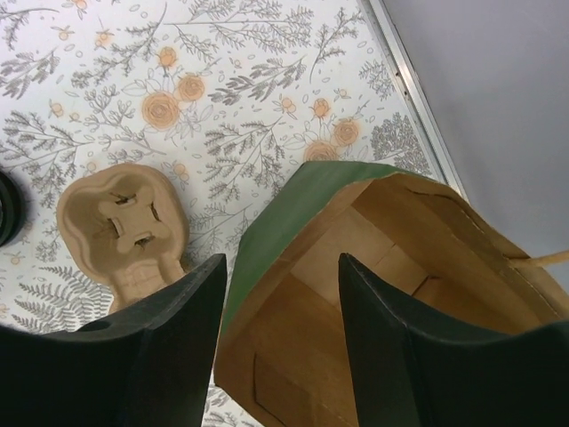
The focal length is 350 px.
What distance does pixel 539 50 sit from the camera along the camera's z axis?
26.4cm

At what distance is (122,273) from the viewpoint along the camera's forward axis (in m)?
0.33

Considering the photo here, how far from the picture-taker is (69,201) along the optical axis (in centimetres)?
31.1

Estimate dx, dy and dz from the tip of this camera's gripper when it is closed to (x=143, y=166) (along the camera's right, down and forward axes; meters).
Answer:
(-0.127, -0.065, 0.166)

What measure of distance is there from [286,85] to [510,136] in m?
0.23

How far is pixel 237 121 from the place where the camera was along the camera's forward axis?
384 mm

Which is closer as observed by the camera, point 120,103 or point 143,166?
point 143,166

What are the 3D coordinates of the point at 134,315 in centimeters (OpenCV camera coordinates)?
(-3.6, 2.3, 8.3)

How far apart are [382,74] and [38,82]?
370mm

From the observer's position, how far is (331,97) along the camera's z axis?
0.39 metres

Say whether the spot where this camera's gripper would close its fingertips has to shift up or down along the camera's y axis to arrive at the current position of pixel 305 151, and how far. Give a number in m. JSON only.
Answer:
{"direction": "up", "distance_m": 0.093}

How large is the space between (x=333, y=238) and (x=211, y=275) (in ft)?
0.97

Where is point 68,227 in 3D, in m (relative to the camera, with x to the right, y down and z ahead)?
(-0.198, 0.009, 0.315)

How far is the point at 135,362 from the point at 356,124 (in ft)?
1.23

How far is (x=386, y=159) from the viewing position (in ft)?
1.32

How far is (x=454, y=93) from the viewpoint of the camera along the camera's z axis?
1.229 feet

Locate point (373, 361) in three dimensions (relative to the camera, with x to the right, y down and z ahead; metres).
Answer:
(0.023, 0.037, 0.090)

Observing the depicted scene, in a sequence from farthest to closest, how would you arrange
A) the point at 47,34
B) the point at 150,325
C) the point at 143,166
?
the point at 47,34 > the point at 143,166 > the point at 150,325

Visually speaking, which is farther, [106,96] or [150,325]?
[106,96]

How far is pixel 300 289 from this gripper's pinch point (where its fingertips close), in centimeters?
23.4

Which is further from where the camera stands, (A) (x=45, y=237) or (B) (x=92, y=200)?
(A) (x=45, y=237)

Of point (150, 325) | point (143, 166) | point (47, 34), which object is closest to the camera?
point (150, 325)

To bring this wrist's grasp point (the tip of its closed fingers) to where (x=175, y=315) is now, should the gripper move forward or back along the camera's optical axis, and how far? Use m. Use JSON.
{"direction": "back", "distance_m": 0.066}

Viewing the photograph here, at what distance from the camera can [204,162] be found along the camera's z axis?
0.39 m

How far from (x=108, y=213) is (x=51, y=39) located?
0.19m

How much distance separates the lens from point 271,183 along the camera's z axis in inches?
15.56

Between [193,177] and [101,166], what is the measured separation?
0.10 meters
